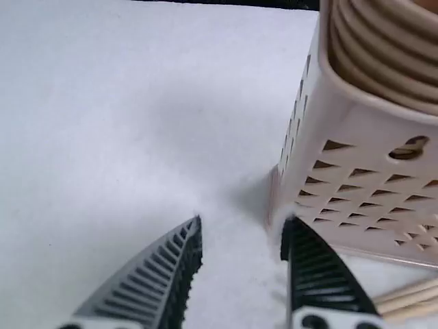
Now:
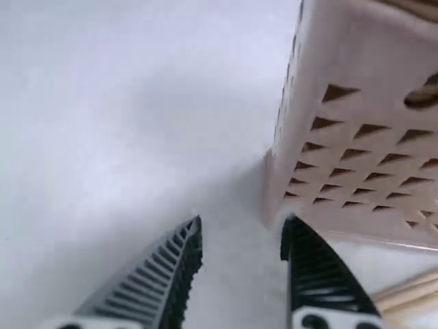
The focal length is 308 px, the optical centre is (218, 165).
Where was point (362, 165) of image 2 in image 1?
[355, 196]
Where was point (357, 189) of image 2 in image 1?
[352, 213]
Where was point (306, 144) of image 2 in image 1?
[308, 178]
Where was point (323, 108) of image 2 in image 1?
[323, 155]
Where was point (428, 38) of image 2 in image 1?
[406, 117]
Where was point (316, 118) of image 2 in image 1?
[317, 161]
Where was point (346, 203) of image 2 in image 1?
[342, 223]
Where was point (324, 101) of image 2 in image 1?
[324, 150]
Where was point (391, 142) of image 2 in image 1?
[380, 182]
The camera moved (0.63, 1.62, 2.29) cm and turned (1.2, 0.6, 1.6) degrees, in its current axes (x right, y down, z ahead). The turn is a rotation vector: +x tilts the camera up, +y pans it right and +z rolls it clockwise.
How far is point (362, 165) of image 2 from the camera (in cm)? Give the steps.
In image 1: (355, 196)
Lens distortion: small
Corrected for the turn = (355, 196) rotated by (-1.2, -0.6, -1.6) degrees = (352, 199)
Shift in y = 199 - 165 = 34 px
Pixels from centre = 199 - 165 = 34 px
Depth = (focal length · move down - pixels from centre · move ahead) / shift = (308 · 1.62 - 34 · 2.29) / 34 = (498.96 - 77.86) / 34 = 421.1 / 34 = 12.4 cm
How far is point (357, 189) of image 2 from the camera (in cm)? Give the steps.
In image 1: (352, 213)
Lens distortion: small
Corrected for the turn = (352, 213) rotated by (-1.2, -0.6, -1.6) degrees = (350, 216)
Shift in y = 216 - 189 = 27 px
Pixels from centre = 216 - 165 = 51 px
Depth = (focal length · move down - pixels from centre · move ahead) / shift = (308 · 1.62 - 51 · 2.29) / 27 = (498.96 - 116.79) / 27 = 382.17 / 27 = 14.2 cm
